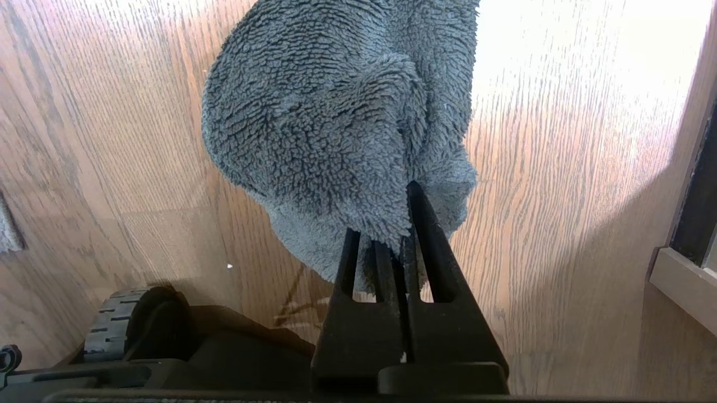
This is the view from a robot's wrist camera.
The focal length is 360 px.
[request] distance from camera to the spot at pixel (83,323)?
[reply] 22.0 inches.
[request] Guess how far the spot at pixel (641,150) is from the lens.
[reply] 17.7 inches.
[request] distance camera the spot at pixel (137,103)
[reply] 16.9 inches.
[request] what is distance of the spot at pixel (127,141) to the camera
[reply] 17.6 inches.
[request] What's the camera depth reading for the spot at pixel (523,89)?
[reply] 16.7 inches.
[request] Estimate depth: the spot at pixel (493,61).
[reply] 16.2 inches.
